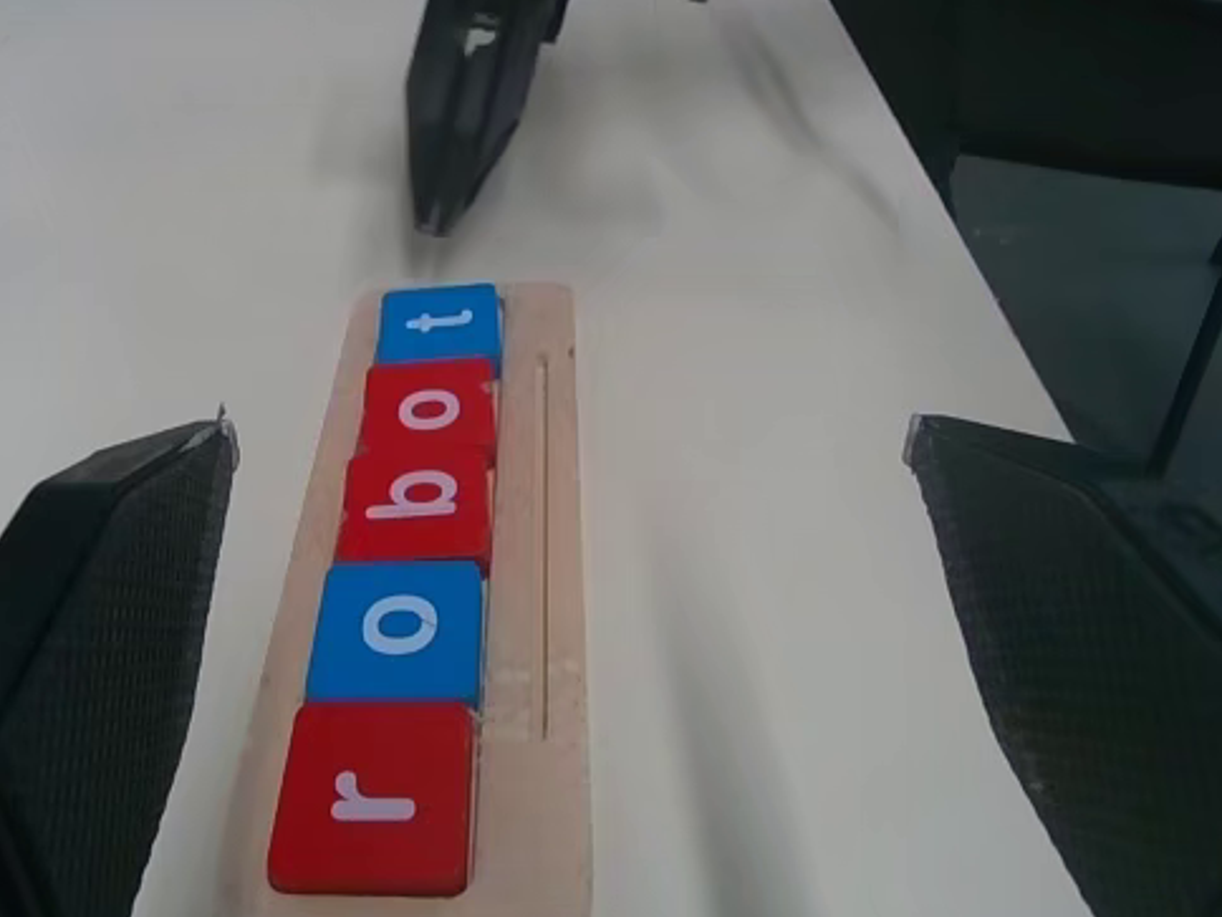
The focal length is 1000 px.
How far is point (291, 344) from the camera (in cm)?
27.4
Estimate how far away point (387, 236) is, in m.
0.312
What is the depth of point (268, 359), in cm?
27.0
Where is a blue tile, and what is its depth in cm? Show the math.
Pixel: (402, 622)
Opposite edges: (316, 629), (480, 634)
Span in the image = √((480 − 316)² + (634 − 629)²) = 164 px
Real span ≈ 3.1 cm
Depth = focal length × real span / span in the image = 1000 × 3.1 / 164 = 18.9 cm
